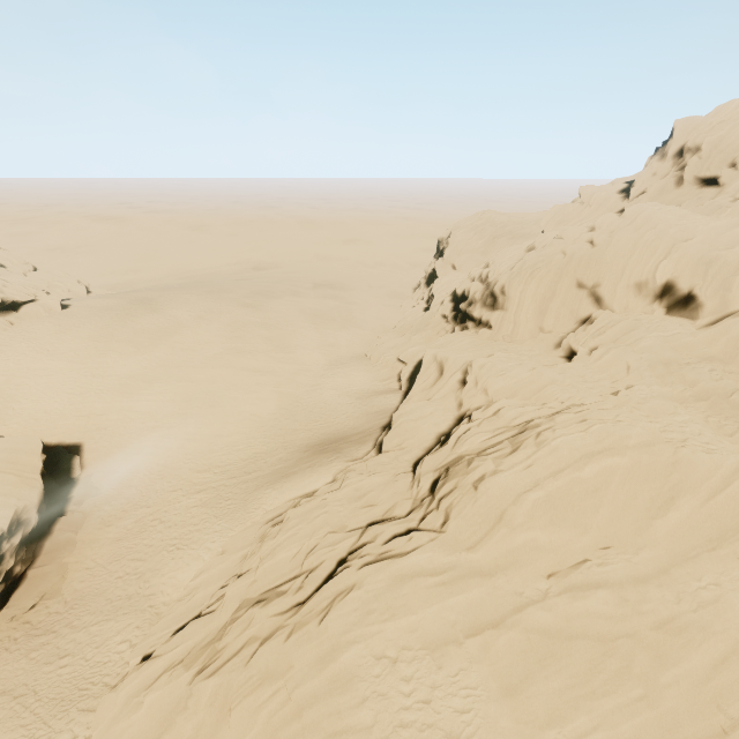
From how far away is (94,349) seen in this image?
118 feet

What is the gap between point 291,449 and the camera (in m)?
30.8

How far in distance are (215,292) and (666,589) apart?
184ft

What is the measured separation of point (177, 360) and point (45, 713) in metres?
26.6

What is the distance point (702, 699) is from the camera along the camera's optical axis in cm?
1132

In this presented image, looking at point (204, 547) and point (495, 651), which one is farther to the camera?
point (204, 547)

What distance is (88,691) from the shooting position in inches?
669

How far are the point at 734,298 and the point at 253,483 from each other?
33.7m

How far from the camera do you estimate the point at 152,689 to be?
14.6 m

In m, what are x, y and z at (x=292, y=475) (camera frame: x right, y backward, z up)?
(-5.63, -27.08, -7.74)

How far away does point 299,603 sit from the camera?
14016mm

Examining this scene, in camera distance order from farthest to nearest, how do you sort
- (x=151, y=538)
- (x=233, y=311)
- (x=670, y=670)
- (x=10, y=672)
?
1. (x=233, y=311)
2. (x=151, y=538)
3. (x=10, y=672)
4. (x=670, y=670)

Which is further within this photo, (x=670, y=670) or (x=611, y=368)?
(x=611, y=368)

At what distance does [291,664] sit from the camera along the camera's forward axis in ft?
38.3

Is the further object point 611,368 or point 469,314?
point 469,314

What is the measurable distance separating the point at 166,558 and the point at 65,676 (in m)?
6.18

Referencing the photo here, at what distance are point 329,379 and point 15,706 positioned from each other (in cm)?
2955

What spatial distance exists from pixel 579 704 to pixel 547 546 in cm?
416

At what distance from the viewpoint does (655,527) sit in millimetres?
13195

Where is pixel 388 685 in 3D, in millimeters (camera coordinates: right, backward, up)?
(548, -10625, -9081)

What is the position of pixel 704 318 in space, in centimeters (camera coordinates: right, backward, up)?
(2179, -2400, 334)

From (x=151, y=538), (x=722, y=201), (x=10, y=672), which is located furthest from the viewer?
(x=722, y=201)

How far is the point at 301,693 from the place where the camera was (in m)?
10.9
